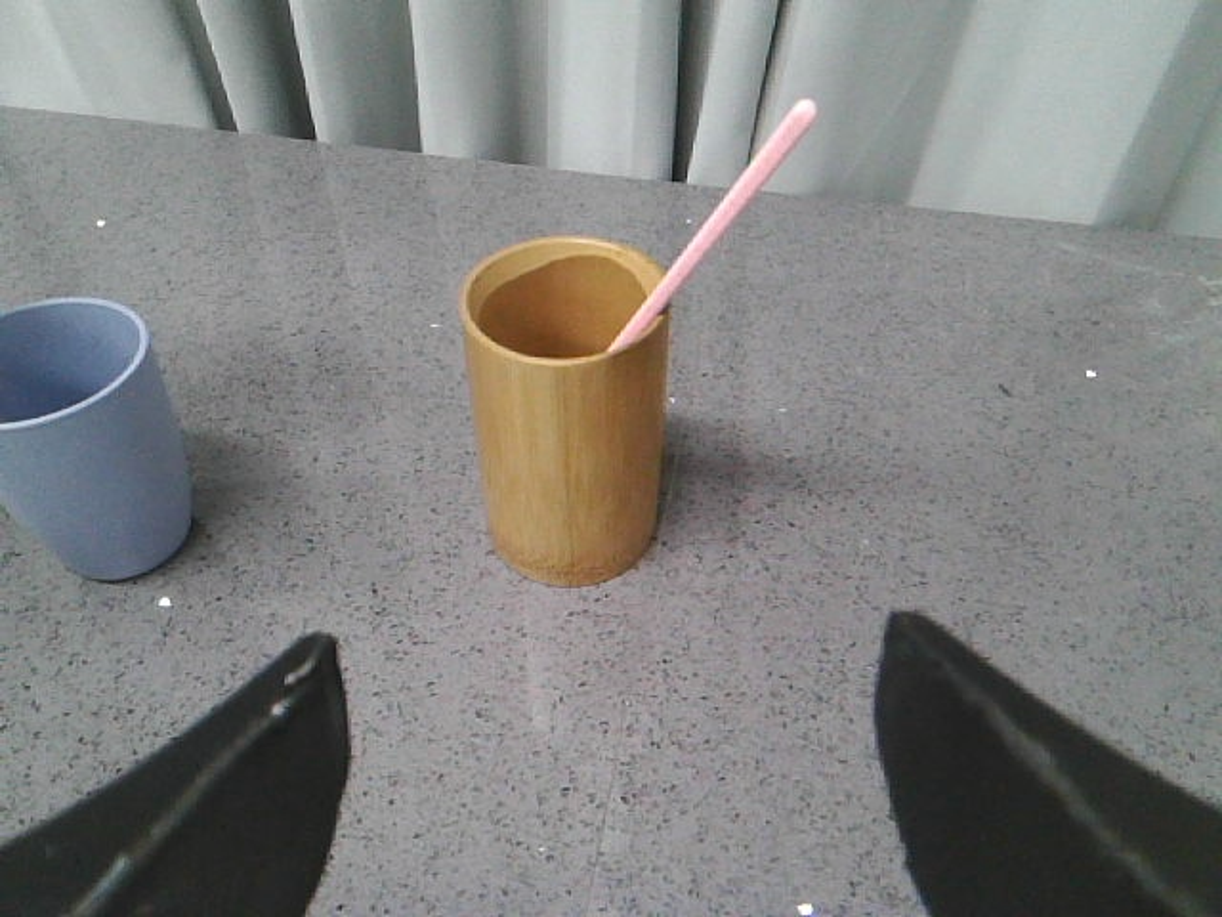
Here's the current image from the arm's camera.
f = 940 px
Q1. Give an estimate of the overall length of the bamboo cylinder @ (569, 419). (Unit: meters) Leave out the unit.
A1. 0.148

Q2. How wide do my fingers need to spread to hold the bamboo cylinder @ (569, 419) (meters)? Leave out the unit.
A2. 0.074

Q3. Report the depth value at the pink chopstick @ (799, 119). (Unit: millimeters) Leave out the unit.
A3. 280

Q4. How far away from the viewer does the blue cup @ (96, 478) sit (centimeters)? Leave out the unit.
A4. 35.8

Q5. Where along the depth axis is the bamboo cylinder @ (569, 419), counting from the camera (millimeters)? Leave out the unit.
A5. 339

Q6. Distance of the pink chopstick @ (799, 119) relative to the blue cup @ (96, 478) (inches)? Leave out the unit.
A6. 11.2

